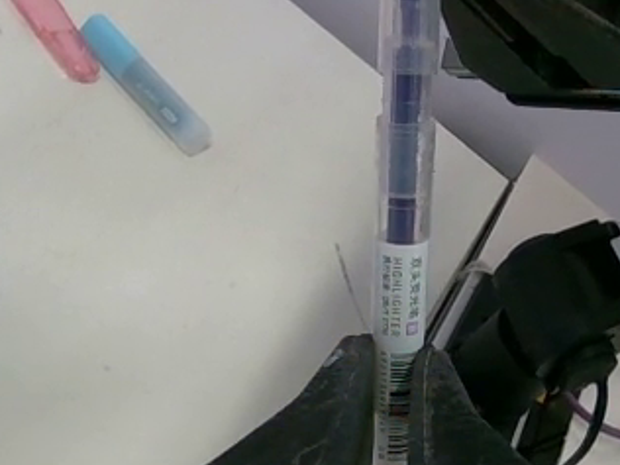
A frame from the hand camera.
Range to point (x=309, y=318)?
50.4 cm
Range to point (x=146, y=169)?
52.3 cm
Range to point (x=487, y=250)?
61.9 cm
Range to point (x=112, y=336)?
44.0 cm
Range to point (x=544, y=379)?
44.4 cm
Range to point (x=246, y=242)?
52.1 cm
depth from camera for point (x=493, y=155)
74.9 cm
